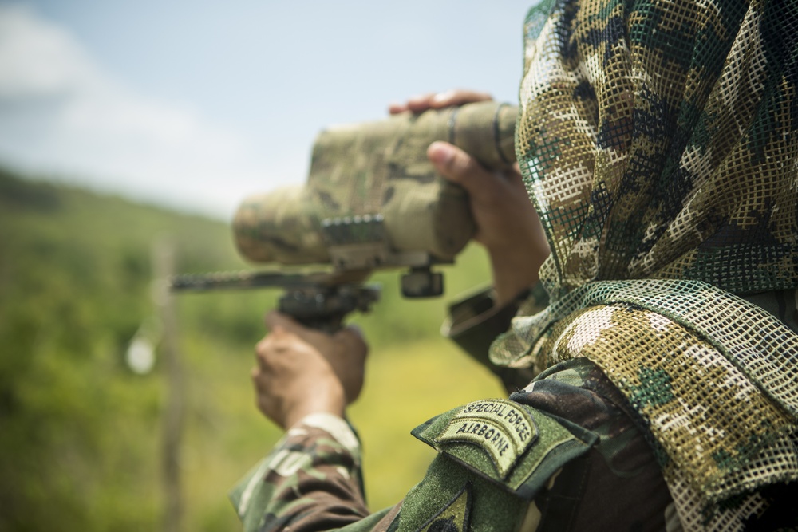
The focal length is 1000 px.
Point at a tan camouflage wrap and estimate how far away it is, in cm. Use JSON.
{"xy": [379, 187], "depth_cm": 108.0}
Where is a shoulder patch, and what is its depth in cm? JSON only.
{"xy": [506, 442], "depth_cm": 70.7}
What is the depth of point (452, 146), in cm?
103.7
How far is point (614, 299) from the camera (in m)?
0.75
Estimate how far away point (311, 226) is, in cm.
111.7
